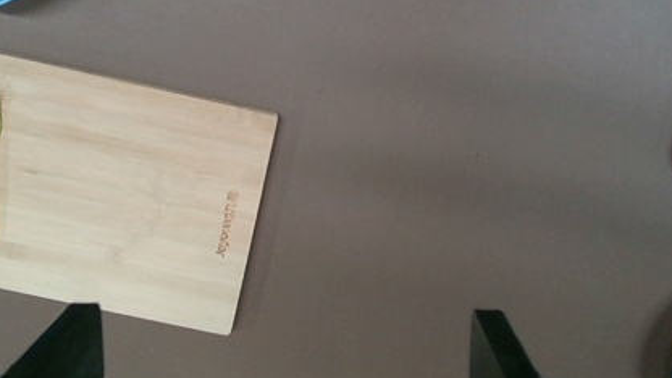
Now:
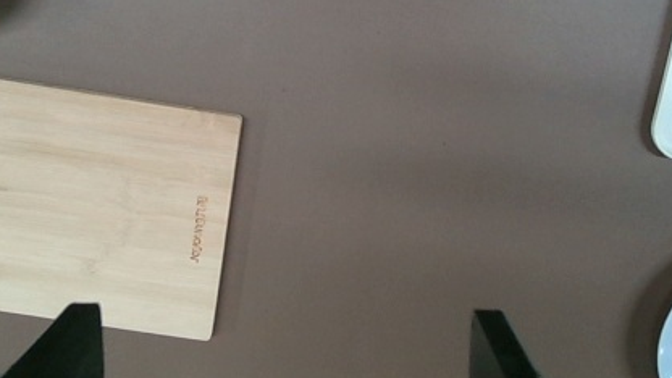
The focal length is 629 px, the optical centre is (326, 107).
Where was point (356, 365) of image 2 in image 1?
[372, 369]
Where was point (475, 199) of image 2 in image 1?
[504, 212]
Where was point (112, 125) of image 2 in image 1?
[148, 115]
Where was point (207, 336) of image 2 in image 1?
[227, 331]
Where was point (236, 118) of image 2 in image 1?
[273, 116]
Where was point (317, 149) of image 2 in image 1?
[350, 152]
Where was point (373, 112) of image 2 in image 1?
[410, 119]
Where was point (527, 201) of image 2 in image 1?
[555, 216]
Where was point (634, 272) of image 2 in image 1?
[655, 293]
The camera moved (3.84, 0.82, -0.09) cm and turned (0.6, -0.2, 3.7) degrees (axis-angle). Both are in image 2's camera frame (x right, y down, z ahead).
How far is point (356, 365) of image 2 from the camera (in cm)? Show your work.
Match in image 1: (372, 369)
Lens distortion: small
Without the rotation = (372, 369) rotated by (-0.6, 0.2, -3.7) degrees = (392, 373)
Parallax in x = 392 - 356 = 36 px
Pixels from centre = 392 - 326 = 66 px
Depth = (focal length * move right - pixels from centre * move ahead) / parallax = (629 * 3.84 - 66 * (-0.09)) / 36 = (2415.36 - (-5.94)) / 36 = 2421.3 / 36 = 67.3 cm
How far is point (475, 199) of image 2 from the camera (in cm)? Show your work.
Match in image 1: (504, 212)
Lens distortion: small
Without the rotation = (504, 212) rotated by (-0.6, 0.2, -3.7) degrees = (513, 207)
Parallax in x = 513 - 475 = 38 px
Pixels from centre = 513 - 326 = 187 px
Depth = (focal length * move right - pixels from centre * move ahead) / parallax = (629 * 3.84 - 187 * (-0.09)) / 38 = (2415.36 - (-16.83)) / 38 = 2432.19 / 38 = 64.0 cm
